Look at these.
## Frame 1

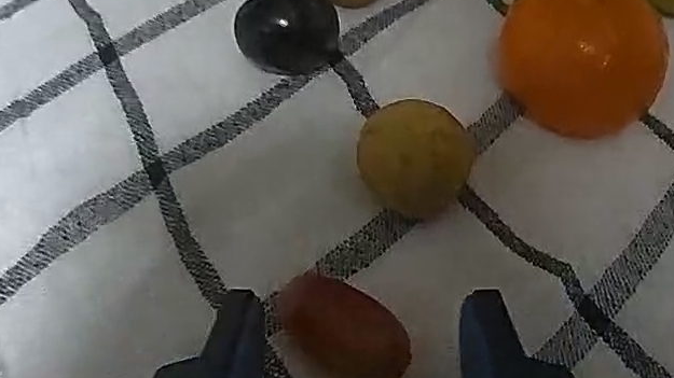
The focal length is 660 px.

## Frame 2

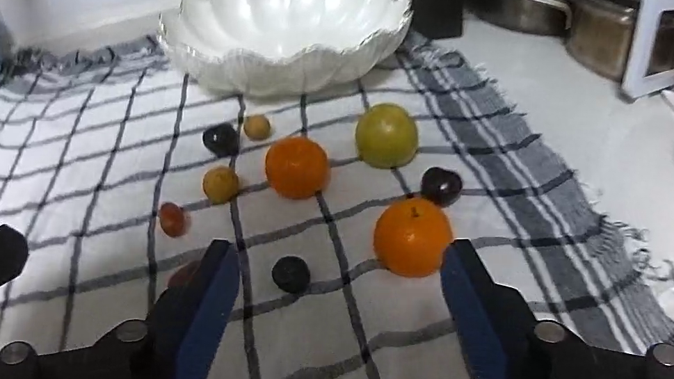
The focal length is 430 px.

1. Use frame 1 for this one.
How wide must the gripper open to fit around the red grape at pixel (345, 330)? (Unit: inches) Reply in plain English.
0.7 in wide.
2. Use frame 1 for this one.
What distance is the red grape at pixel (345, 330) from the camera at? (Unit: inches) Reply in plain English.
The red grape at pixel (345, 330) sits about 4.8 in away.
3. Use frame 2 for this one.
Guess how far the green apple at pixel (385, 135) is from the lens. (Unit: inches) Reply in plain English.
It's about 12.2 in away.
